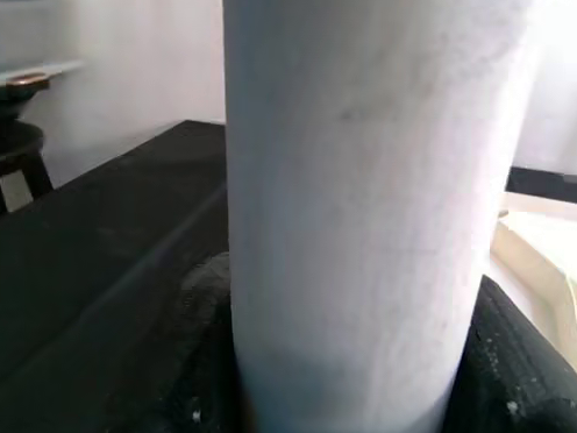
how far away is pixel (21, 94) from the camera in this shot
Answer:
Relative to the camera, pixel (21, 94) sits at a depth of 0.812 metres.
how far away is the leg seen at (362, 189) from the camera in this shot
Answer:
Relative to the camera, the leg seen at (362, 189) sits at a depth of 0.052 metres.
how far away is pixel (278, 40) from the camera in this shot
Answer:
Relative to the camera, pixel (278, 40) sits at a depth of 0.052 metres.
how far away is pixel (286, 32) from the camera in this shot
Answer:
Relative to the camera, pixel (286, 32) sits at a depth of 0.052 metres.
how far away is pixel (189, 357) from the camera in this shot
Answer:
Relative to the camera, pixel (189, 357) sits at a depth of 0.062 metres.
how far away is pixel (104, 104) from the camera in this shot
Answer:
Relative to the camera, pixel (104, 104) sits at a depth of 0.866 metres.
